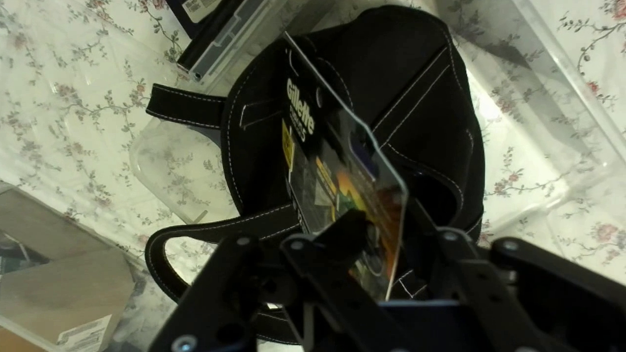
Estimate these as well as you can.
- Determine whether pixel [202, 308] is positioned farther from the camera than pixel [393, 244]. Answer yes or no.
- No.
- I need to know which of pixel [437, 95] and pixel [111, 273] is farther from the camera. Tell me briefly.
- Pixel [111, 273], it's more distant.
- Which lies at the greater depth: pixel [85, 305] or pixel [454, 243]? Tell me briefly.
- Farther: pixel [85, 305]
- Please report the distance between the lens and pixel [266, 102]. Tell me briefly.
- Roughly 34.4 centimetres from the viewpoint.
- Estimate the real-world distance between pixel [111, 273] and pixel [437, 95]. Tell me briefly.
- Roughly 73.8 centimetres.
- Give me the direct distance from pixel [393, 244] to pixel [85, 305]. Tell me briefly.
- roughly 78.6 centimetres
